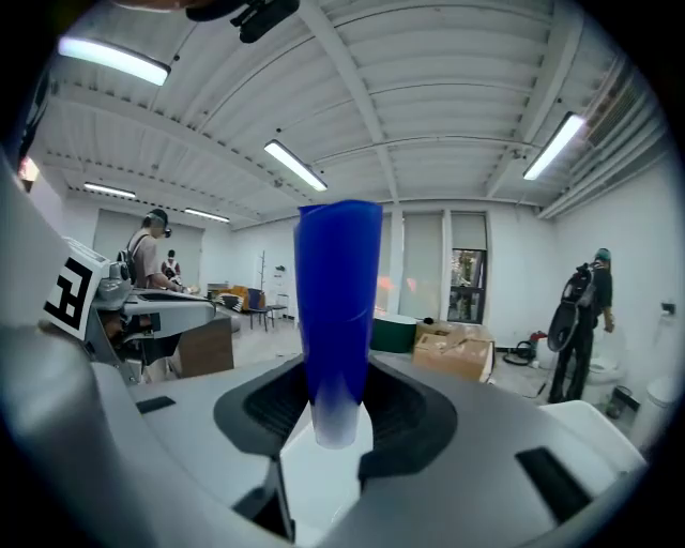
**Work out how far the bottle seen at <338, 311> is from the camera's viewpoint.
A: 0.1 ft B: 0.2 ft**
B

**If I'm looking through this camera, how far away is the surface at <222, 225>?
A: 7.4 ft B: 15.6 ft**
B

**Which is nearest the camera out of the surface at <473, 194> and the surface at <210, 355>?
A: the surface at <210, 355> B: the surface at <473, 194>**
A

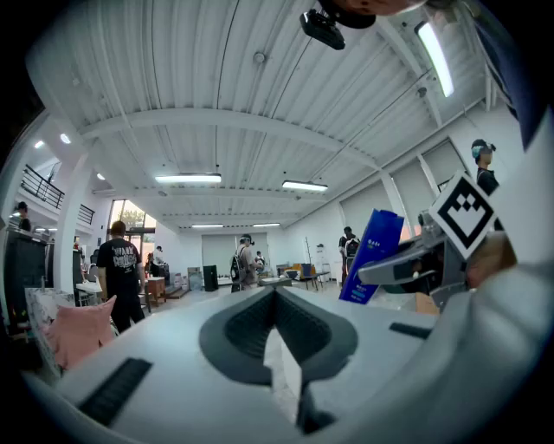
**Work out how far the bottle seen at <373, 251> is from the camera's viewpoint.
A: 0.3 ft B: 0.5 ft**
B

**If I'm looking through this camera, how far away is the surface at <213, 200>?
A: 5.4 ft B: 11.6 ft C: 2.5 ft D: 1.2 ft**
B

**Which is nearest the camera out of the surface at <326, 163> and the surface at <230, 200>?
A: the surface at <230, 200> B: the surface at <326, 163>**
B

